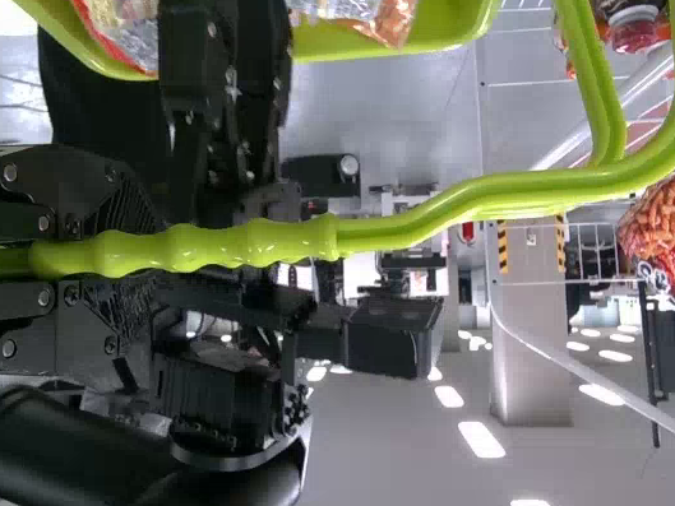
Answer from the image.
is the spot at pixel (235, 409) further away than 0.1 metres from cam
Yep

the spot at pixel (437, 321) further than 0.2 metres from cam
Yep

Could you figure out which of the spot at pixel (313, 343) and the spot at pixel (240, 444) is farther away?
The spot at pixel (240, 444), it's more distant.

Along the viewing direction, how far away is the spot at pixel (190, 440) in m?
About 0.301 metres from the camera.

Where along the depth axis is the spot at pixel (259, 412), counting from the camera in m?
0.285 metres.

What is the distance between the camera and the spot at pixel (235, 462) in m?
The spot at pixel (235, 462) sits about 0.286 metres away.

Using depth, how far is the spot at pixel (190, 440) from the spot at pixel (259, 412) in m?
Around 0.053 metres.

